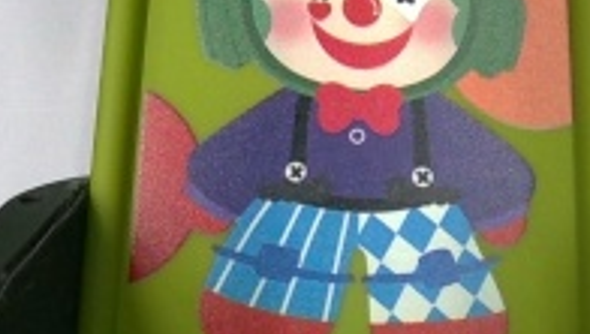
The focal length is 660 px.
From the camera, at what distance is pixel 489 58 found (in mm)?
85

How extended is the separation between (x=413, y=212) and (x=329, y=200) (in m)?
0.010

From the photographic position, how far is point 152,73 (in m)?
0.085

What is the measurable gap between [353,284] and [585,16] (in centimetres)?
4.6

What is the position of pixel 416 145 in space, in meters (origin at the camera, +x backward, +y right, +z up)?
(-0.082, 0.015, 0.003)

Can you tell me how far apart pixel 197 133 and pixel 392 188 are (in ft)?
0.083

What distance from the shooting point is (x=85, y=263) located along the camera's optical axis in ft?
0.260

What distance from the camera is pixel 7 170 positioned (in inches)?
7.26

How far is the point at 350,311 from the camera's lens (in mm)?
78

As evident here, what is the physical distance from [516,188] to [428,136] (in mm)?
12

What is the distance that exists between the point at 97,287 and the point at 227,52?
0.034m

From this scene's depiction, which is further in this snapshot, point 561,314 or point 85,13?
point 85,13

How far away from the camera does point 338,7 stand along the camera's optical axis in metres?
0.086

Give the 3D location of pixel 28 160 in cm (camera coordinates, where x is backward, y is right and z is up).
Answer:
(-18.5, -7.6, 0.2)

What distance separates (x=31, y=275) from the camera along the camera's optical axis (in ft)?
0.218

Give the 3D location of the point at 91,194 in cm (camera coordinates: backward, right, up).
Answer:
(-8.1, -2.5, -0.3)

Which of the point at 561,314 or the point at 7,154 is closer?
the point at 561,314

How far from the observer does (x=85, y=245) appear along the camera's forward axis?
8.0 cm

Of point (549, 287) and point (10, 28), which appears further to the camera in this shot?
point (10, 28)

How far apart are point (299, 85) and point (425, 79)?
0.016 metres

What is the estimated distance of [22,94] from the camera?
191mm
